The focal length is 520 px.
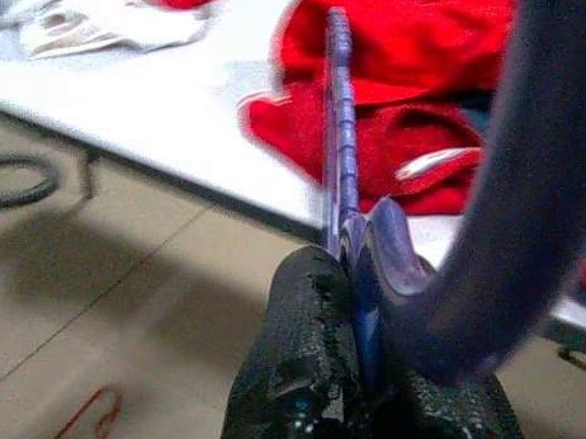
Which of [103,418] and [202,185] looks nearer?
[202,185]

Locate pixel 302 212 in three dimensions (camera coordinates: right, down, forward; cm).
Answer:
(0.5, -0.3, 26.8)

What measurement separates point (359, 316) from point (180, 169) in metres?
0.238

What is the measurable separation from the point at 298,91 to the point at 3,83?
19.9 centimetres

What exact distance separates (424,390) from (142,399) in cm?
100.7

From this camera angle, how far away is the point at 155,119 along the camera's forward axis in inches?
13.31

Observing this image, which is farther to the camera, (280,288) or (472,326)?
(280,288)

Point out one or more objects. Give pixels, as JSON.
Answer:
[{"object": "hanger", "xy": [345, 176]}]

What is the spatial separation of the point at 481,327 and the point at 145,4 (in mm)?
477

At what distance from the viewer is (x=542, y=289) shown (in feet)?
0.168

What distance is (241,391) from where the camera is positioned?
6.3 centimetres

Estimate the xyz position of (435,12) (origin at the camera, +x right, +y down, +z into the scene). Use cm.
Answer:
(9.0, -13.2, 32.6)

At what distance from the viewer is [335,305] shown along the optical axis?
0.070 meters

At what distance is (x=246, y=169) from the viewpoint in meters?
0.299

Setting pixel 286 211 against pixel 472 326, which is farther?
pixel 286 211

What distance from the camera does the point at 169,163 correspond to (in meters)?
0.298

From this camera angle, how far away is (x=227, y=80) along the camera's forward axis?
0.398 meters

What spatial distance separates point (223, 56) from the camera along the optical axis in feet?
1.437
